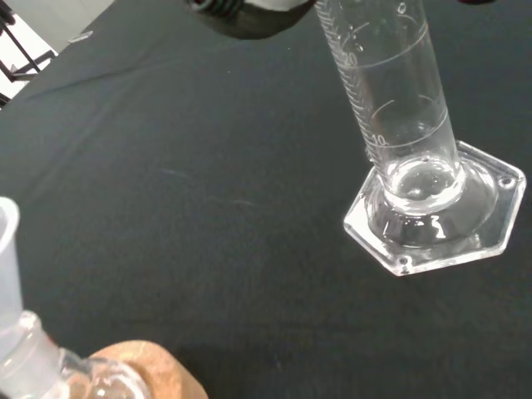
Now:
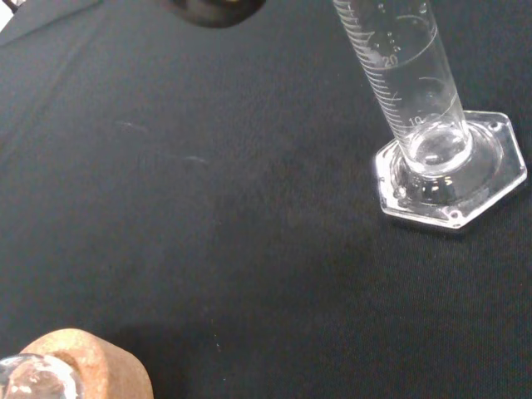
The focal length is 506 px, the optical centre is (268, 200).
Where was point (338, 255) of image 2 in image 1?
[390, 285]
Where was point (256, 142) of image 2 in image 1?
[300, 190]
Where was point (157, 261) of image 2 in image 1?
[207, 290]
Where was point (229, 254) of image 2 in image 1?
[281, 284]
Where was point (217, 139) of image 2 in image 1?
[261, 186]
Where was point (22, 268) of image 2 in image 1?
[60, 297]
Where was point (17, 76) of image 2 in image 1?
[46, 126]
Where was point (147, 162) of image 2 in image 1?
[191, 204]
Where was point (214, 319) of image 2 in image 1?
[270, 341]
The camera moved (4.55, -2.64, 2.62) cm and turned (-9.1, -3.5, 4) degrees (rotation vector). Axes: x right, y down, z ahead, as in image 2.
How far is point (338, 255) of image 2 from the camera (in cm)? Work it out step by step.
Same point in image 1: (390, 285)
Lens distortion: small
Without the rotation = (390, 285) rotated by (9.1, 3.5, -4) degrees = (424, 195)
Disparity in x = 424 − 338 = 86 px
Pixels from centre = 424 − 268 = 156 px
Depth = (focal length × move right − pixels from centre × move ahead) / disparity = (506 × 4.55 − 156 × 2.62) / 86 = (2302.3 − 408.72) / 86 = 1893.58 / 86 = 22.0 cm
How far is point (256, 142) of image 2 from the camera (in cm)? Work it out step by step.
Same point in image 1: (300, 190)
Lens distortion: small
Without the rotation = (300, 190) rotated by (9.1, 3.5, -4) degrees = (328, 105)
Disparity in x = 328 − 256 = 72 px
Pixels from centre = 328 − 268 = 60 px
Depth = (focal length × move right − pixels from centre × move ahead) / disparity = (506 × 4.55 − 60 × 2.62) / 72 = (2302.3 − 157.2) / 72 = 2145.1 / 72 = 29.8 cm
